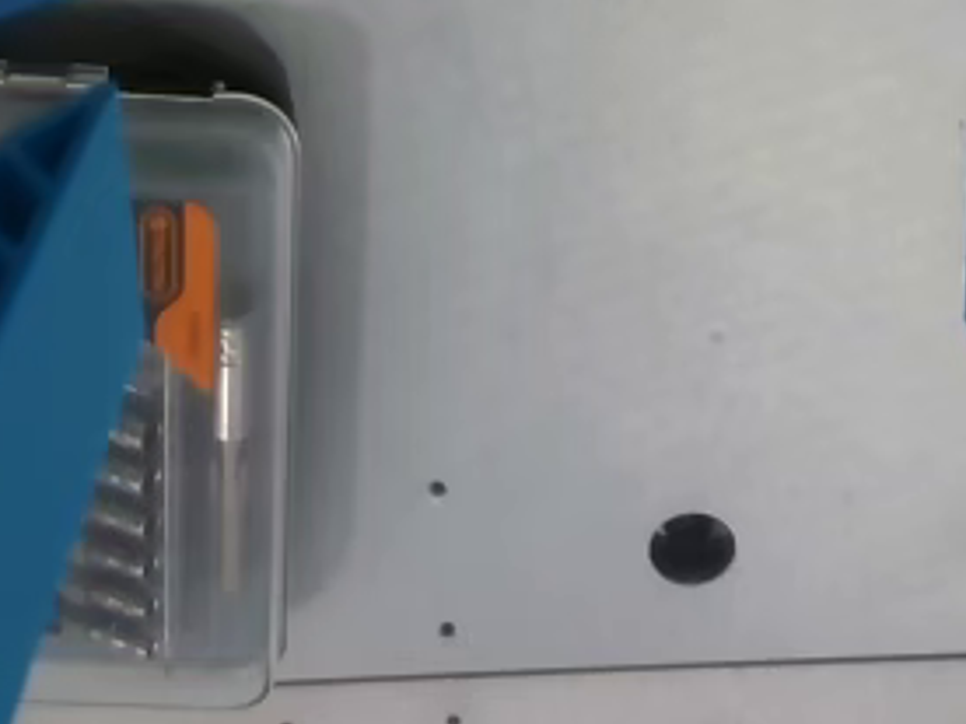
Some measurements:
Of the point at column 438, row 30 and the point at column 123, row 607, the point at column 123, row 607 is higher.
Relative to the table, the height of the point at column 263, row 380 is 0.022m.
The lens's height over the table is 0.361m.
